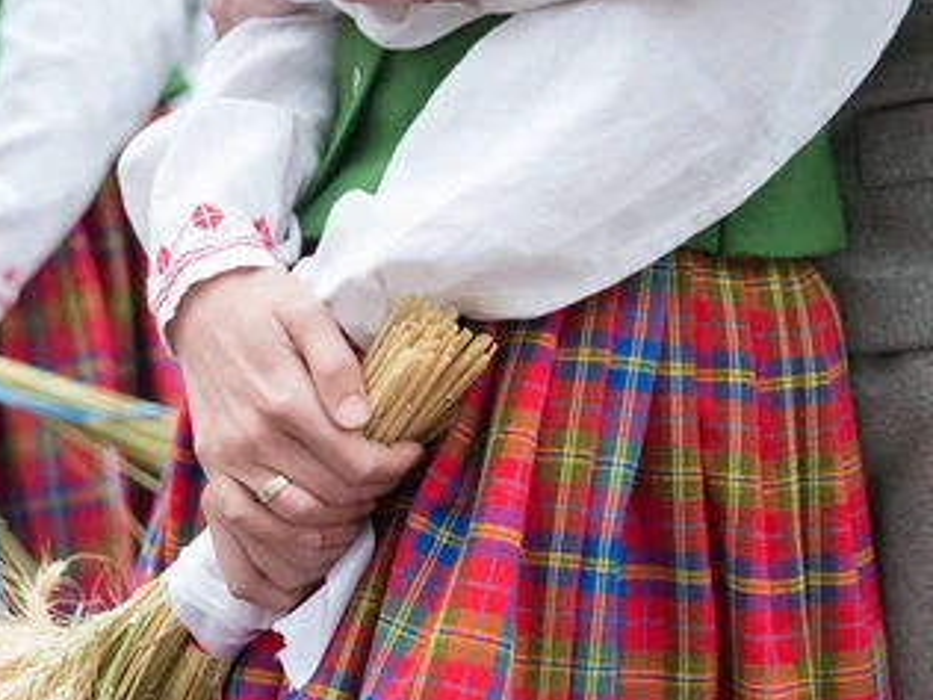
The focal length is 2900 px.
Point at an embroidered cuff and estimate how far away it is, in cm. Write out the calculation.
Location: (205, 258)
Edges: (152, 299), (264, 220)
Apparent size = sqrt((264 - 152)**2 + (299 - 220)**2) = 137 px
Actual size ~ 7.3 cm
Depth = focal length * actual size / apparent size = 2900 * 7.3 / 137 = 154.5 cm
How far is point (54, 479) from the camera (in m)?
2.356
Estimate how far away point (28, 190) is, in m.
2.285
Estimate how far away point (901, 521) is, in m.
1.557
